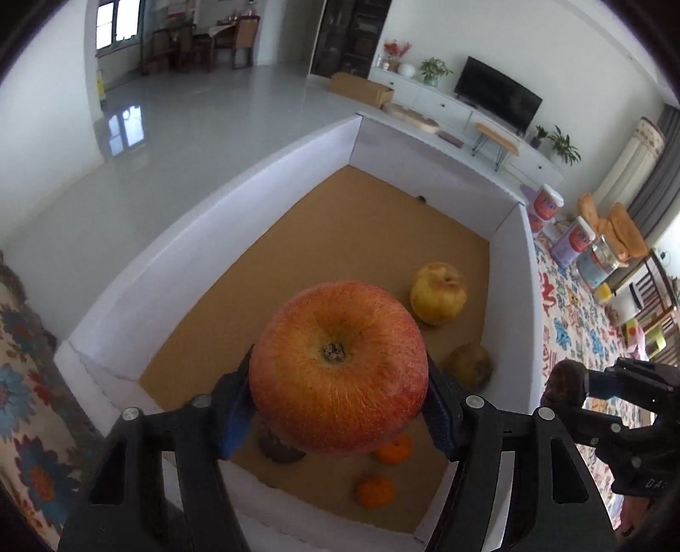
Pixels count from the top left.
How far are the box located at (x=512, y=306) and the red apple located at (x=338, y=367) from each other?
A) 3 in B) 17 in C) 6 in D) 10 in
D)

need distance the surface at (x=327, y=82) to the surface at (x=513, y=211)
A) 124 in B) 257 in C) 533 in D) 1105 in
A)

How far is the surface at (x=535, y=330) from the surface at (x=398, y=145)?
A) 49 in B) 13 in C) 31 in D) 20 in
B)

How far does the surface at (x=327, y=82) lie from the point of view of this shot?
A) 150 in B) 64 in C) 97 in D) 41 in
C)

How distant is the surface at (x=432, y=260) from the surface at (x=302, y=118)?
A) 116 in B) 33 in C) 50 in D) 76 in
D)

